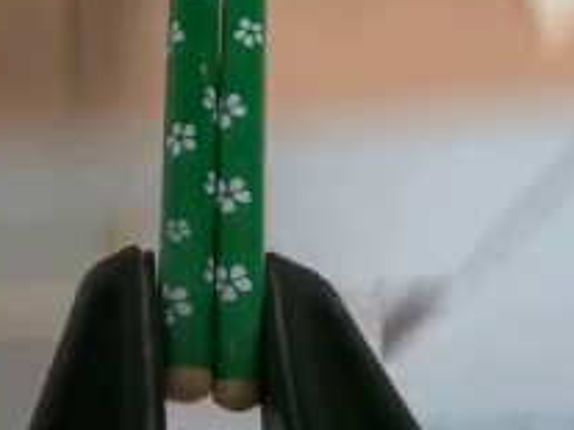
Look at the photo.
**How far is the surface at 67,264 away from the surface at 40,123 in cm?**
14.8 centimetres.

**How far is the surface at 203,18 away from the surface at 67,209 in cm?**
18.7 centimetres.

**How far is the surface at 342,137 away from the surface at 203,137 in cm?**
16.8 centimetres.

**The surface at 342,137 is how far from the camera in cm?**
29.7 centimetres.

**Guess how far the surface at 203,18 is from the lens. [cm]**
13.8 centimetres.

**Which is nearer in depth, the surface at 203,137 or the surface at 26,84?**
The surface at 203,137.

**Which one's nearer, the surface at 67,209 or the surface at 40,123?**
The surface at 40,123.

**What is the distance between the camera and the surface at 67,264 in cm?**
36.6 centimetres.

